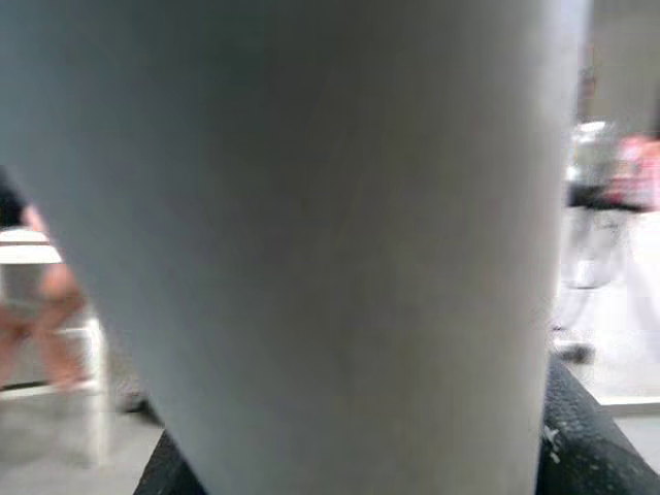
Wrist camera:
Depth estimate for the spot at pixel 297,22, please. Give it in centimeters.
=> around 4.3 centimetres
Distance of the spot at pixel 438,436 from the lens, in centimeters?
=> around 6.1 centimetres
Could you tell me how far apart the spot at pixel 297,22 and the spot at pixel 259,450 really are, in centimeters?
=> around 5.8 centimetres
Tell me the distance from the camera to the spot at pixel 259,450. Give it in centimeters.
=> around 6.3 centimetres
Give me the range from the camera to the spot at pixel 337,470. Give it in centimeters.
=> around 6.4 centimetres
